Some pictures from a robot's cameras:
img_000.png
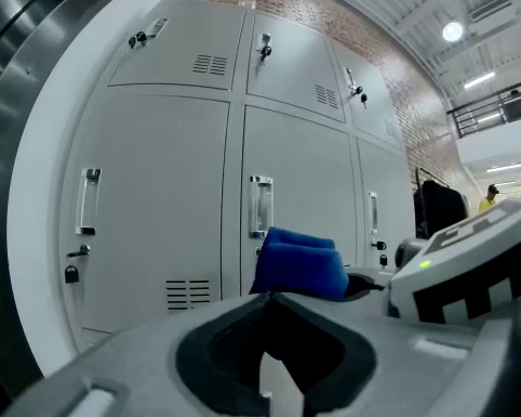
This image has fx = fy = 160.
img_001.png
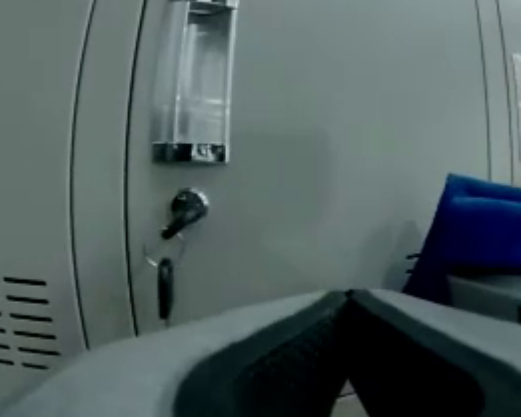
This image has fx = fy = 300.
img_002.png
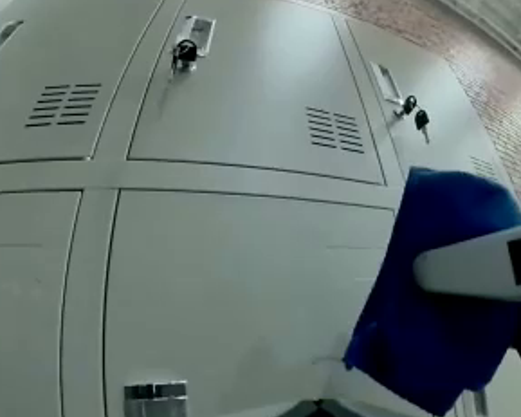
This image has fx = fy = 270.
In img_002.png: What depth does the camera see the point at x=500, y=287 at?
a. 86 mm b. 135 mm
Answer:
a. 86 mm
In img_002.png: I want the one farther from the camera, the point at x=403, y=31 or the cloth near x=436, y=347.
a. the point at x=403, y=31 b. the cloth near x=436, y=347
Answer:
a. the point at x=403, y=31
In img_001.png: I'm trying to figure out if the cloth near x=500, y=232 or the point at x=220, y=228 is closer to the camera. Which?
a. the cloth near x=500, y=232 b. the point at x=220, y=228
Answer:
a. the cloth near x=500, y=232
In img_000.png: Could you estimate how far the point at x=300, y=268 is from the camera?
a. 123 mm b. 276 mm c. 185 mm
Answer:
a. 123 mm
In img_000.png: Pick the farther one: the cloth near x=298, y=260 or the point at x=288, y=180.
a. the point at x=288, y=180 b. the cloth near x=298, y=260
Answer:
a. the point at x=288, y=180
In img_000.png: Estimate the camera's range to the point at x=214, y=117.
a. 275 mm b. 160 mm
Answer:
a. 275 mm
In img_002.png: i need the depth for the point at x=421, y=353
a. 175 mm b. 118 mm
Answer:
b. 118 mm
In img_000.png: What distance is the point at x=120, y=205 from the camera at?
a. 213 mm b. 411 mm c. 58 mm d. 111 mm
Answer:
a. 213 mm
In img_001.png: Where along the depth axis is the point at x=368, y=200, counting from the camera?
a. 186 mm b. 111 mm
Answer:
a. 186 mm
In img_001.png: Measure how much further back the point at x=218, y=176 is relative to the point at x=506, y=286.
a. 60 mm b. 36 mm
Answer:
a. 60 mm
